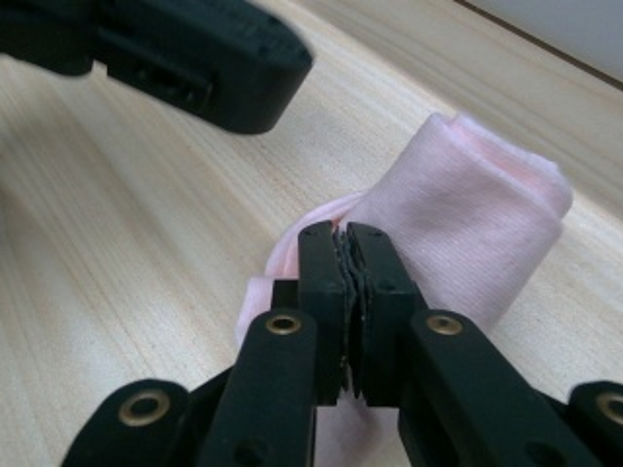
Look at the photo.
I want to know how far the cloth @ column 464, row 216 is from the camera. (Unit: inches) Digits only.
3.3
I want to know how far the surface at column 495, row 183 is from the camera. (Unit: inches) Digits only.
3.1
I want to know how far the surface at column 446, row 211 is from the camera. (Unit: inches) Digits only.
3.3
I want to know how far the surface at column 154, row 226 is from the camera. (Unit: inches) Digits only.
5.8
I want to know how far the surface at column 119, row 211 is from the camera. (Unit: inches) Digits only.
6.0
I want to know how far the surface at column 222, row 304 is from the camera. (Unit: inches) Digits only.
5.2
